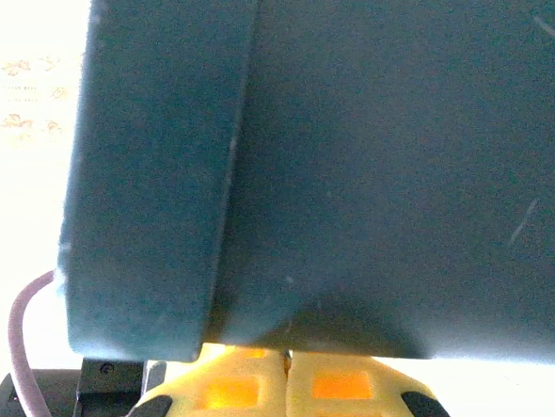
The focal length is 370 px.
**Can you estimate how far pixel 229,370 is from pixel 322,296? (in millimeters)**
29 millimetres.

**Tell me the distance from the camera to pixel 229,370. (in millimeters)**
72 millimetres.

**Camera distance of pixel 247,354? (in millimeters)**
77 millimetres.

**Distance from pixel 42,228 to pixel 247,354? (in millimeters)**
747 millimetres.

